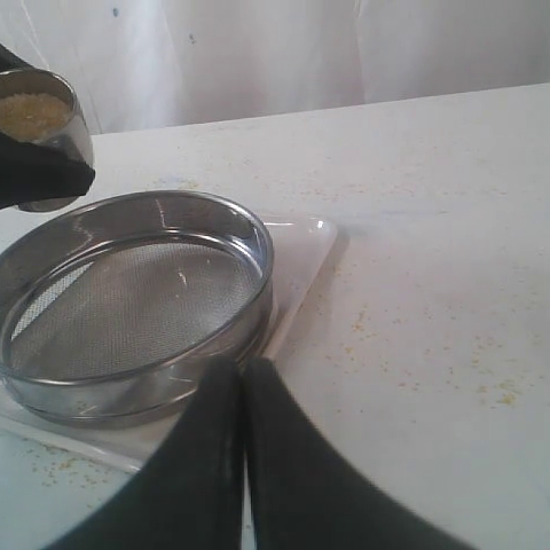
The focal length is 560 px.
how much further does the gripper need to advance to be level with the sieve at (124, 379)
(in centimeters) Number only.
16

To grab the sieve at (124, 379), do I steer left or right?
left

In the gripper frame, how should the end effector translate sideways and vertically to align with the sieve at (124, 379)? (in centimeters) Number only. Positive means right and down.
-6, 9

